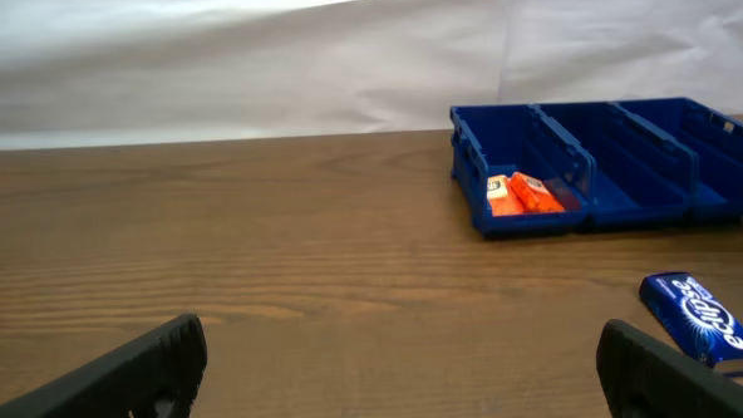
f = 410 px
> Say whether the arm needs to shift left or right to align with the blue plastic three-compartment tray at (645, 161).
Right
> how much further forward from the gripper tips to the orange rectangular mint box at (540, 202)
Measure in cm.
~27.8 cm
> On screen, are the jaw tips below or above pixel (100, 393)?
Above
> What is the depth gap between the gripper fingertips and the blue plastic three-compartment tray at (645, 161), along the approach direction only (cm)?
~33.5 cm
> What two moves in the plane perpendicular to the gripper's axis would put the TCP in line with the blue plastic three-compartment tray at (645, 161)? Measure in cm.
24.1 cm to the right, then 8.4 cm down
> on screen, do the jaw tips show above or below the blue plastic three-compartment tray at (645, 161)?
Below
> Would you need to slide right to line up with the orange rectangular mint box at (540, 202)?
Yes
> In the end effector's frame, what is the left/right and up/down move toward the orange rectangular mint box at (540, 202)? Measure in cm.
12.2 cm to the right, then 10.6 cm down
